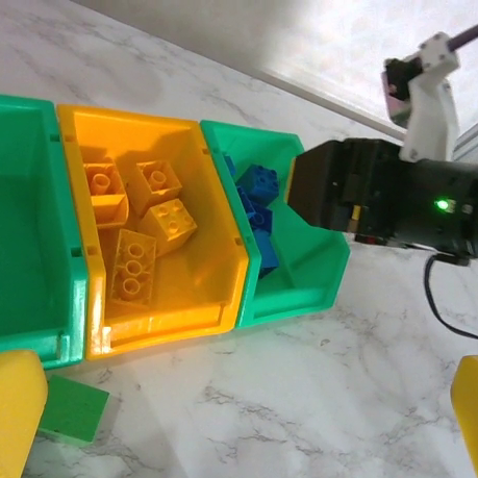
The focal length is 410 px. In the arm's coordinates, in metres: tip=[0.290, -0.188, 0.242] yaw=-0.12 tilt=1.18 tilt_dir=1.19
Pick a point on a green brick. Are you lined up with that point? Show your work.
Green brick: pixel (74, 407)
Spot straight below the gripper: (61, 462)
Offset right in the picture ≈ -0.004 m
Offset up in the picture ≈ 0.028 m
Picture right, in the arm's axes = (cos(yaw), sin(yaw)) = (cos(-0.12), sin(-0.12)) = (0.993, -0.120)
Picture up, in the arm's axes = (-sin(yaw), cos(yaw)) = (0.120, 0.993)
Move = offset right × picture right + offset up × picture up = -0.004 × (0.993, -0.120) + 0.028 × (0.120, 0.993) = (-0.001, 0.028) m
Goal = tip + move = (0.290, -0.188) + (-0.001, 0.028) = (0.289, -0.160) m
Distance to move = √((-0.001)² + 0.028²) = 0.028 m
Lined up (within 0.02 m)? 0.028 ≥ 0.02, so no
